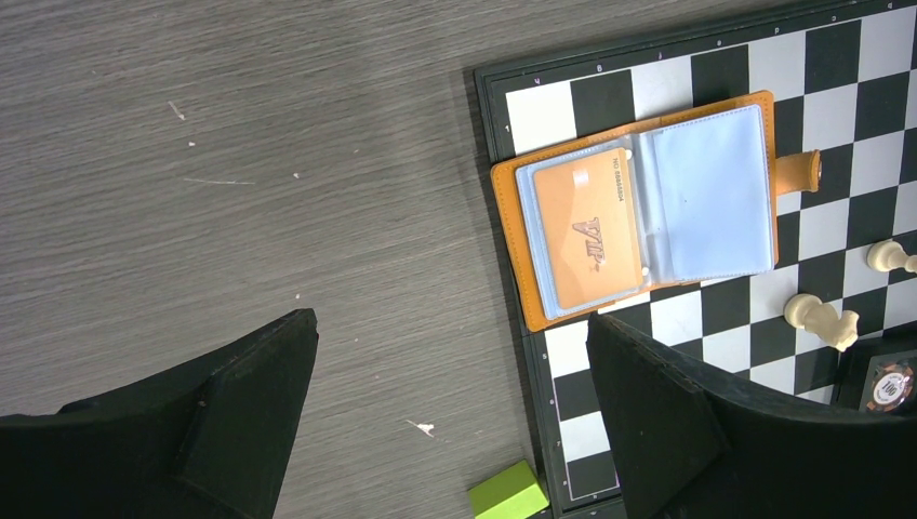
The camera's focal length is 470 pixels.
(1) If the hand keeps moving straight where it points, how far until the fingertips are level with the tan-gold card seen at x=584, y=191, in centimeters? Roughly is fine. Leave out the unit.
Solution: 12
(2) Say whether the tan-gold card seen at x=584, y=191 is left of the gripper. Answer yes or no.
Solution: No
